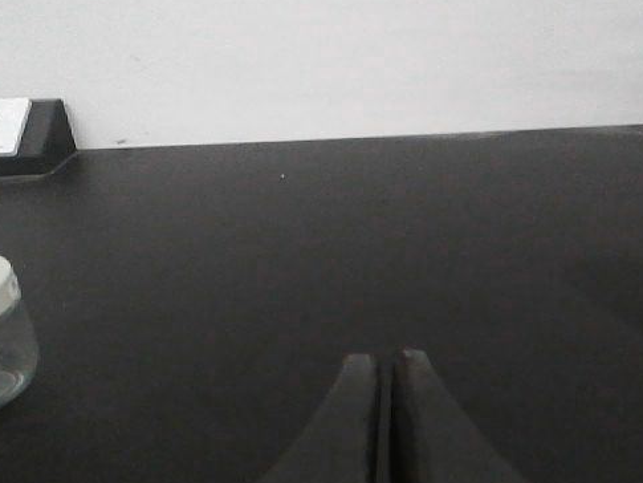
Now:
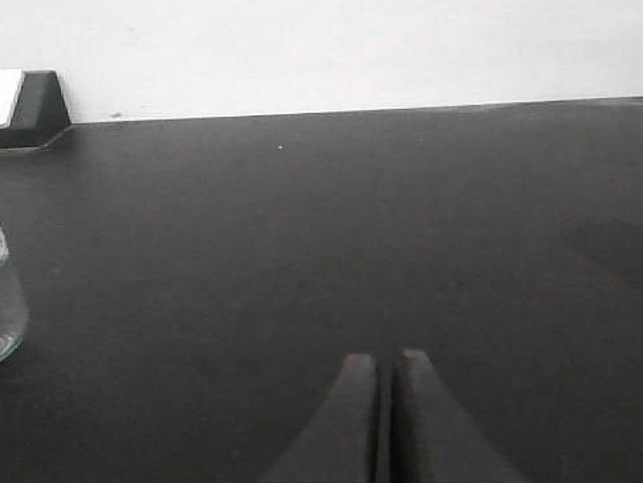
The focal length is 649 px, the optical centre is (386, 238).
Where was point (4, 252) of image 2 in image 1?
[17, 295]
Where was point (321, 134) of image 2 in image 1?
[323, 162]
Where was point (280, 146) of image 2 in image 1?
[283, 175]
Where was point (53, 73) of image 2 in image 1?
[60, 101]
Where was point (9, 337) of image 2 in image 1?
[21, 375]
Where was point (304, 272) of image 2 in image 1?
[307, 307]
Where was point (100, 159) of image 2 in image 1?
[106, 188]
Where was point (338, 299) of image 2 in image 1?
[341, 335]
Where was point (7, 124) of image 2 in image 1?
[14, 152]
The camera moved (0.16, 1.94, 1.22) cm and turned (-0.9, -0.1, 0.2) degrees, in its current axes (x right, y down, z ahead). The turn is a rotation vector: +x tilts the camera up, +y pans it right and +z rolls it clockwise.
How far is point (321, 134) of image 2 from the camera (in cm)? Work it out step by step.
Same point in image 1: (323, 162)
Lens distortion: small
With the camera's turn undone = (323, 162) rotated by (0.9, 0.1, -0.2) degrees = (324, 152)
Shift in y = 152 - 134 = 18 px
Pixels from centre = 152 - 238 = -86 px
Depth = (focal length * move down - pixels from centre * move ahead) / shift = (649 * 1.94 - (-86) * 1.22) / 18 = (1259.06 - (-104.92)) / 18 = 1363.98 / 18 = 75.8 cm
